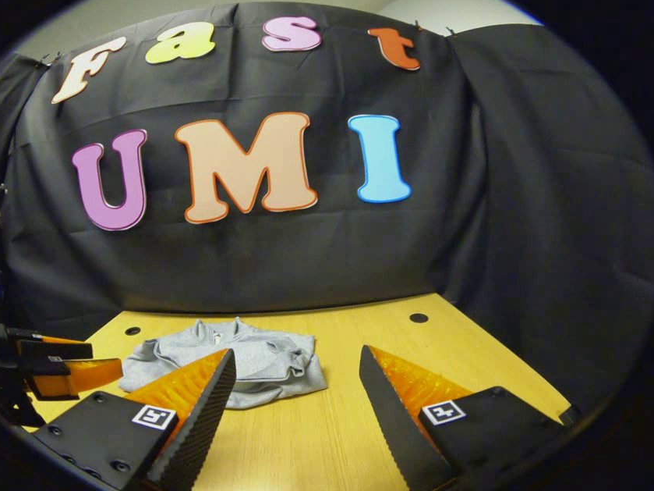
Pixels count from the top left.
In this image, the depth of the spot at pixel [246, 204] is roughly 65 cm.
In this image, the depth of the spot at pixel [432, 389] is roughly 9 cm.
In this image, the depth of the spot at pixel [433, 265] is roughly 78 cm.
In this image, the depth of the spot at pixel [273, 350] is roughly 47 cm.
